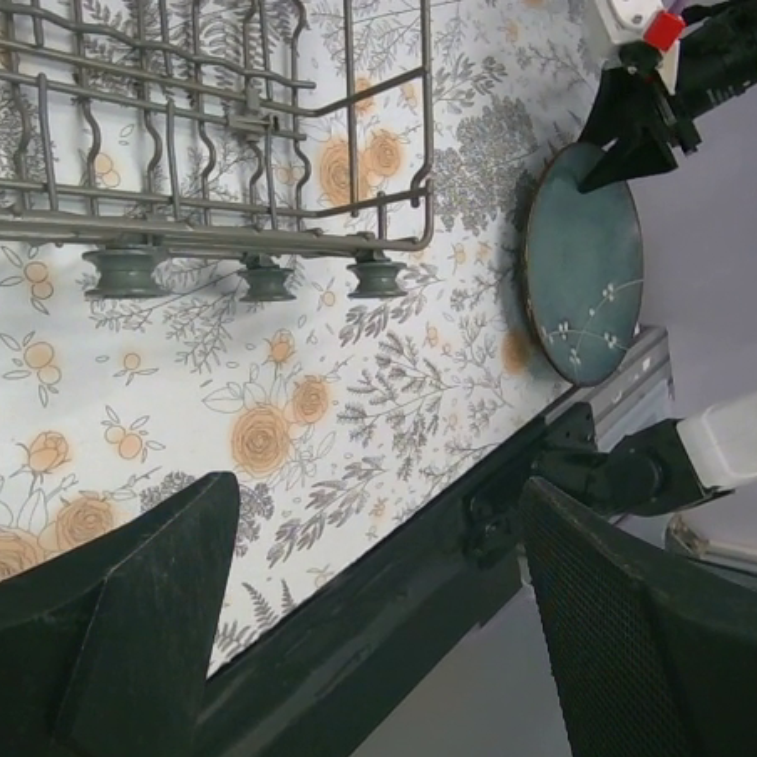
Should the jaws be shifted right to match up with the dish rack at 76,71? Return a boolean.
False
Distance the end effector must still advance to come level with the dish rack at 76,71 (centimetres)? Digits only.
22.2
